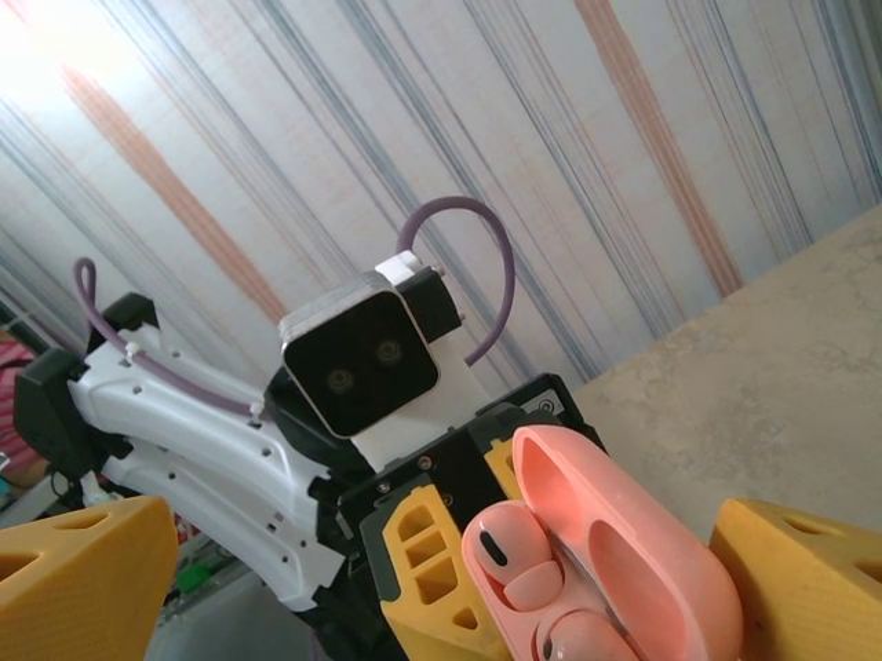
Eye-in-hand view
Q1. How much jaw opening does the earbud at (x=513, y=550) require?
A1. 1.4 cm

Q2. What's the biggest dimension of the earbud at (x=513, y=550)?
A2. 2.1 cm

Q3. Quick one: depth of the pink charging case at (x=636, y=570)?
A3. 9.1 cm

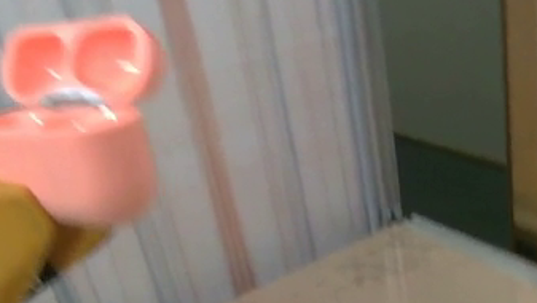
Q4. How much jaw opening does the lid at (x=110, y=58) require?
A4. 1.9 cm

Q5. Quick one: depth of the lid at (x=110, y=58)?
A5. 17.0 cm

